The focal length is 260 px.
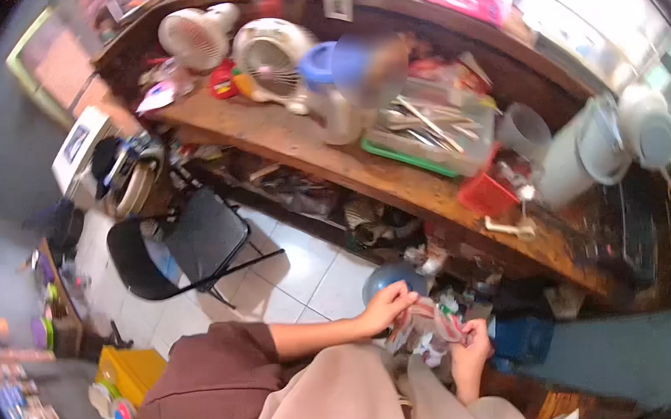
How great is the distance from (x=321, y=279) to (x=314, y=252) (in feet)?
0.53

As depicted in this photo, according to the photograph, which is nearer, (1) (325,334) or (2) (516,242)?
(1) (325,334)

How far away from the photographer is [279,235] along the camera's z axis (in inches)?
59.57

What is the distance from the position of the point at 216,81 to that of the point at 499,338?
184.9 centimetres

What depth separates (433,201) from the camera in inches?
21.73

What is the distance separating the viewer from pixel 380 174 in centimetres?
57.5

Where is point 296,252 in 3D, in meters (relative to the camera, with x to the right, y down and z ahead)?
(-0.231, 0.256, 1.501)

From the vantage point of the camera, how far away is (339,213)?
37.46 inches

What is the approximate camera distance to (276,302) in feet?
4.65

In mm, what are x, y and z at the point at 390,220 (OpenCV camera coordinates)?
(192, 38, 876)

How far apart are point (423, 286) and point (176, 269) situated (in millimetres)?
1475

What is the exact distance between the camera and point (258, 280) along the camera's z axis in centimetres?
146.6

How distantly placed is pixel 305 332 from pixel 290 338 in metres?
0.03

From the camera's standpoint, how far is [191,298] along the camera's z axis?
1461mm

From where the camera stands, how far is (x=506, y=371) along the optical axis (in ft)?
3.33

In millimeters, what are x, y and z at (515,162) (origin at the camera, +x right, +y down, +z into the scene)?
(376, -104, 434)

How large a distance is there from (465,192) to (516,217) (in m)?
0.17

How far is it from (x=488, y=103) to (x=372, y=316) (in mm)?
582

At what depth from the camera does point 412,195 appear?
1.835 ft
